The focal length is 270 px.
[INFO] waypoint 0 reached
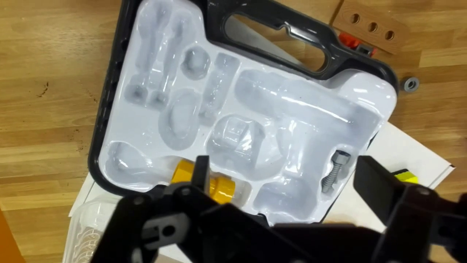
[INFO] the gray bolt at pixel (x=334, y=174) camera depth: 30.4 cm
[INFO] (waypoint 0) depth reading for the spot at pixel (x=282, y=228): 9.5 cm
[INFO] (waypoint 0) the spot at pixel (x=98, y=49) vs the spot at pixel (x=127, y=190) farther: The spot at pixel (x=98, y=49)
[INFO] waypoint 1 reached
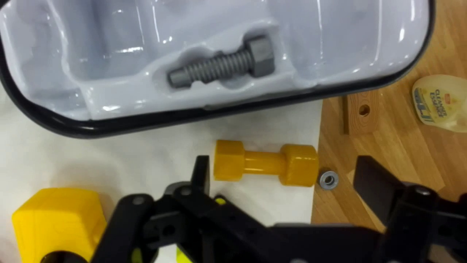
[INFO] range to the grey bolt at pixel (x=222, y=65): 13.5 cm
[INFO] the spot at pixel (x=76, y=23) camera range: 13.4 cm
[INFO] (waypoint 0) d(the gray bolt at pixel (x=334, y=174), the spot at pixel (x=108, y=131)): 24.6 cm
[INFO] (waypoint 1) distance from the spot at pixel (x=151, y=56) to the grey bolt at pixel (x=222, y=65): 4.8 cm
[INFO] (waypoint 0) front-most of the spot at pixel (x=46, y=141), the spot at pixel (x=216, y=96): The spot at pixel (x=216, y=96)
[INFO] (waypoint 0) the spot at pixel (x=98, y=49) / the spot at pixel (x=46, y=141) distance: 17.3 cm
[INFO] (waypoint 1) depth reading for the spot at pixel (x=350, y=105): 31.4 cm
